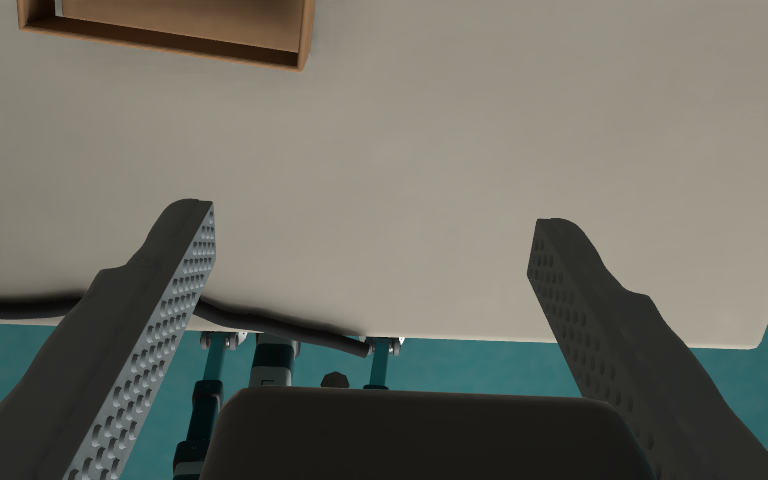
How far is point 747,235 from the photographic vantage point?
0.41 metres

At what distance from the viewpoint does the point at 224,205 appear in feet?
1.29

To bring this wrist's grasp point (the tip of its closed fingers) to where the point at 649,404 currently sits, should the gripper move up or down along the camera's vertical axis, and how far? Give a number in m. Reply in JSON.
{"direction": "down", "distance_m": 0.026}

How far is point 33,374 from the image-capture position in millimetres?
98

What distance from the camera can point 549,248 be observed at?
0.508ft

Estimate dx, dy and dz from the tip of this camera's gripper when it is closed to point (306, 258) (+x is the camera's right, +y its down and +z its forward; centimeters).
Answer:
(-4.6, 1.2, 24.3)

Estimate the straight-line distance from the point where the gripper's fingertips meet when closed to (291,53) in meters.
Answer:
0.20

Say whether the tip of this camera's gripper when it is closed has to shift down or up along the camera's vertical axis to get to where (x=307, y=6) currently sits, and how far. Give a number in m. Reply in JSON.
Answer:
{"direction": "up", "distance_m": 0.106}

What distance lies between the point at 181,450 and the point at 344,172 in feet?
2.25

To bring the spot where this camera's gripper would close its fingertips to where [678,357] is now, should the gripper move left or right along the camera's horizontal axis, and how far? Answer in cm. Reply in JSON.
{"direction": "right", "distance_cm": 5.3}

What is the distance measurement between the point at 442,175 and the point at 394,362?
1010mm

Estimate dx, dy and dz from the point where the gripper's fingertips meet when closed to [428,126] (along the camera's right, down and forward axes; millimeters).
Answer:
(28, -65, 208)

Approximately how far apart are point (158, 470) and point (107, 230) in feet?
4.06

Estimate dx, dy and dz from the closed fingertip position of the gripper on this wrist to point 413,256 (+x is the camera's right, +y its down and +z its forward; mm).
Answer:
(21, 11, 244)

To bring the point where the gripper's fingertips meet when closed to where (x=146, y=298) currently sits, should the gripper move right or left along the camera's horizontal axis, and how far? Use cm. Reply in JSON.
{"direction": "left", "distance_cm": 4.1}

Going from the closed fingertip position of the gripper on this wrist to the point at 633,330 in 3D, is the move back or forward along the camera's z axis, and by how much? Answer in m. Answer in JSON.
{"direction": "back", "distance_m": 0.049}

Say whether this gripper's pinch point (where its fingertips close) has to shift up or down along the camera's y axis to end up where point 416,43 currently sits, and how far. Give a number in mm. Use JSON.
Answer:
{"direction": "up", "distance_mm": 106}

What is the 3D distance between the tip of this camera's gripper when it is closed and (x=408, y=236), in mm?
239

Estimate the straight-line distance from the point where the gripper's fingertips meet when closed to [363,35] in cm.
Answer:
21.5

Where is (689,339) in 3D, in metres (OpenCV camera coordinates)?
(0.208, 0.068, 0.447)
